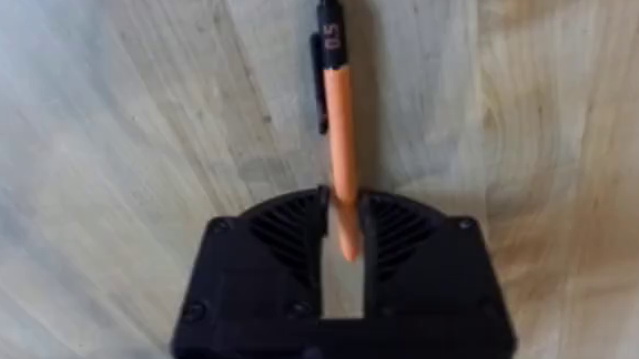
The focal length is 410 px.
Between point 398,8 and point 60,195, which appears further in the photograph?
point 60,195

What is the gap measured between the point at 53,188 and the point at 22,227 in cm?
3.6

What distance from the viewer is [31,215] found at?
0.699 feet

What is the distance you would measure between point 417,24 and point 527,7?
0.140ft

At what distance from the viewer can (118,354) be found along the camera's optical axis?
0.286m

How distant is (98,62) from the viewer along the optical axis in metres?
0.167

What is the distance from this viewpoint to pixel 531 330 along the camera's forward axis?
275mm

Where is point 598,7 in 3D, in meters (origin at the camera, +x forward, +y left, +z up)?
(0.153, -0.109, 0.068)

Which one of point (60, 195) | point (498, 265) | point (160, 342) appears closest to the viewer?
point (60, 195)

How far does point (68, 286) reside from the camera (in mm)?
245

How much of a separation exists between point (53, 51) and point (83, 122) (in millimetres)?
31

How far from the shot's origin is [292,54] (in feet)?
0.540

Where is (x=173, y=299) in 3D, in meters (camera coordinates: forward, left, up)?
(0.252, 0.088, -0.073)

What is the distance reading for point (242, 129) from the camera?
184mm

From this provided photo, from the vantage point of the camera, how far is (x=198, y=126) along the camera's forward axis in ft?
0.602

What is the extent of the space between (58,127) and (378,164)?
0.476 ft

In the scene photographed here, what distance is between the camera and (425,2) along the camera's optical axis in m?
0.152

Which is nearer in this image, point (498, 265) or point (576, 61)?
point (576, 61)

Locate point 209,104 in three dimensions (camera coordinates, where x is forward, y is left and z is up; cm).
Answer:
(17.7, 4.8, 3.2)

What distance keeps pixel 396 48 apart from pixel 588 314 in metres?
0.232

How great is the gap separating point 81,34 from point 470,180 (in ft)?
0.597

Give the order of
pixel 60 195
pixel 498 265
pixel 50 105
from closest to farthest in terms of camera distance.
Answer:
pixel 50 105, pixel 60 195, pixel 498 265

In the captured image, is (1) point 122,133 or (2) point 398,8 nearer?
(2) point 398,8
